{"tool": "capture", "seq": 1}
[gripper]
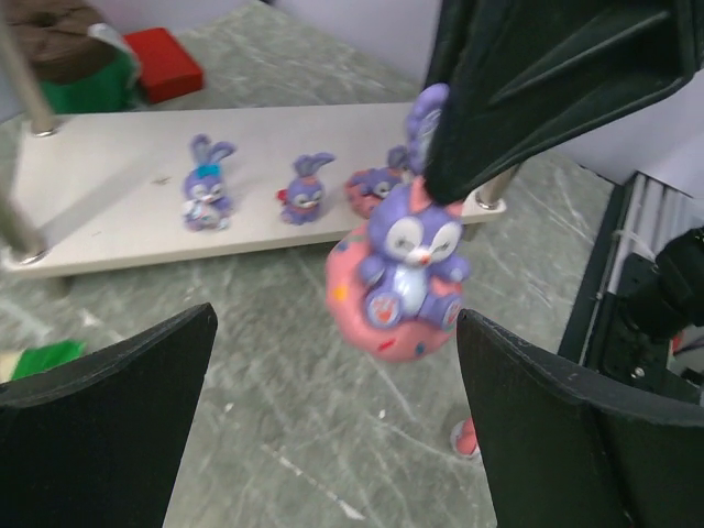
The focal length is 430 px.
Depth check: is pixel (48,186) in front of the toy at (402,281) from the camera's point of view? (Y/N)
N
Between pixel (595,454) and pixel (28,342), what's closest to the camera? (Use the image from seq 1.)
Pixel (595,454)
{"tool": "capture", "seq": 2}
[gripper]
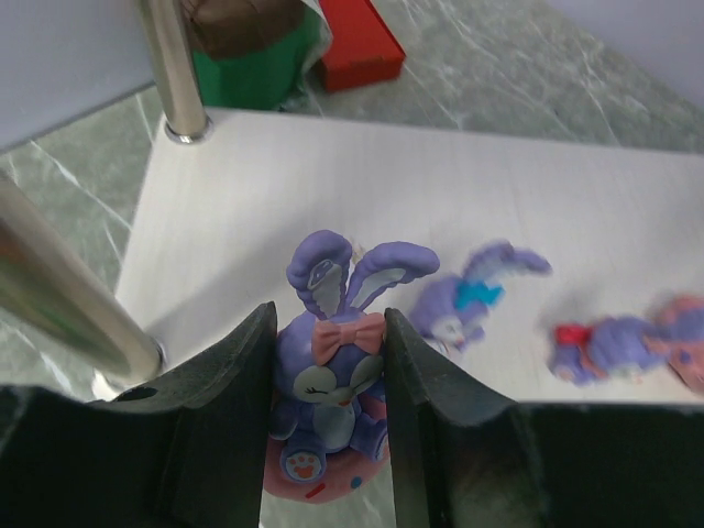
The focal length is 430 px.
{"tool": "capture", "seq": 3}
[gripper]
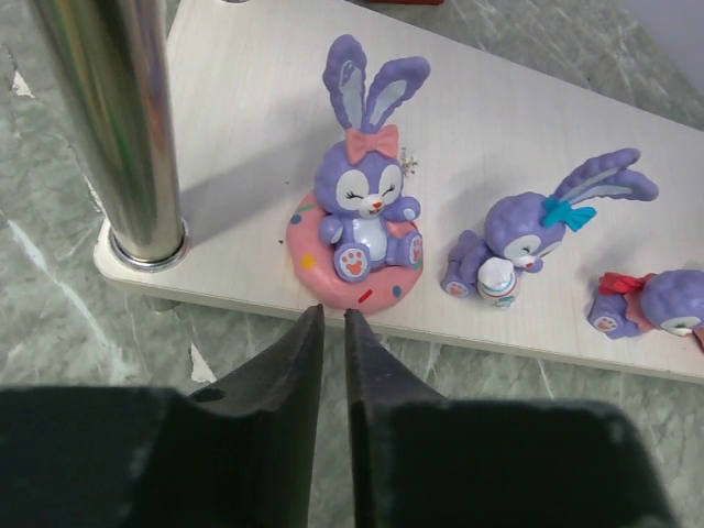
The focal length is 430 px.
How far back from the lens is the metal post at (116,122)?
3.9 inches
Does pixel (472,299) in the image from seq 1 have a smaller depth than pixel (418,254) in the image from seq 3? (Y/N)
N
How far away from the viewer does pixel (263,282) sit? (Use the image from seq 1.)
18.3 inches
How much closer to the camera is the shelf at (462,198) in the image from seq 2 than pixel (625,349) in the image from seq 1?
7.6 inches
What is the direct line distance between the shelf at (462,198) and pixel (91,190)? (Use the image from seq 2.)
10.9 inches
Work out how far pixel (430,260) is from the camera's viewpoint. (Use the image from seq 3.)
8.5 inches
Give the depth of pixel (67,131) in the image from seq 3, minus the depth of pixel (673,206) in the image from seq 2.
-2.6 inches
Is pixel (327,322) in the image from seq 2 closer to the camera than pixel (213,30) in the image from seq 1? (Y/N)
Y
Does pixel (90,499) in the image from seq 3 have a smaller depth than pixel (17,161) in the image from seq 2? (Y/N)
Y
